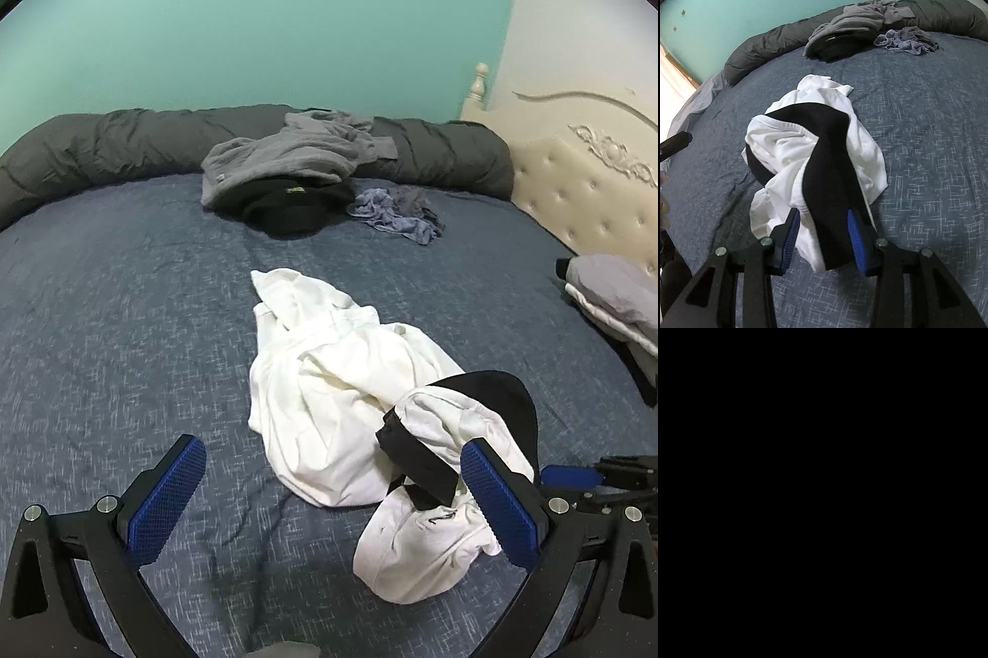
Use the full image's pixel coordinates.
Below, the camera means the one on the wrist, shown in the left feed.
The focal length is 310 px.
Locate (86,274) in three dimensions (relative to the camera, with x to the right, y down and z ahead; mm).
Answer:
(-361, -86, 358)

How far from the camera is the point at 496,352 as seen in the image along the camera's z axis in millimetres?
401

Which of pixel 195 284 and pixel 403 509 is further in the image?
pixel 195 284

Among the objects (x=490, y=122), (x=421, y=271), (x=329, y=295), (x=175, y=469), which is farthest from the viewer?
(x=490, y=122)

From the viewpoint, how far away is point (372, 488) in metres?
0.22

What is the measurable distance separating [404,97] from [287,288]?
1.23 meters

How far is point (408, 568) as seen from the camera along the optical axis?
17.7cm

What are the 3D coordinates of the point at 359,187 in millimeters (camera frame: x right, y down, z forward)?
(77, -367, 747)

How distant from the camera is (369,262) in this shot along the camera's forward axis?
0.51 metres

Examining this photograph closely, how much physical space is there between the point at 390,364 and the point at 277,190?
1.286 ft

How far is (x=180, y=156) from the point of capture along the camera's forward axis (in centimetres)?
63.7

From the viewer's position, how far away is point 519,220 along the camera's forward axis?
33.14 inches

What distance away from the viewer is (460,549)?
180 millimetres

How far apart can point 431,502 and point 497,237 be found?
74.4 cm

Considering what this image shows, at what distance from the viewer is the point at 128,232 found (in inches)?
17.85

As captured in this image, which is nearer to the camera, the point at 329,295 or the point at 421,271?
the point at 329,295

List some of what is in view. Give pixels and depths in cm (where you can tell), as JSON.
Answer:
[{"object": "blue bedspread", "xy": [78, 328], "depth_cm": 29.0}, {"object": "rolled dark grey duvet", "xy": [93, 147]}, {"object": "cream headboard", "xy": [611, 188]}, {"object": "crumpled white garment", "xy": [331, 365], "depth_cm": 24.6}]

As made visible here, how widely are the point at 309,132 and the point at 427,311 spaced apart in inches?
19.30
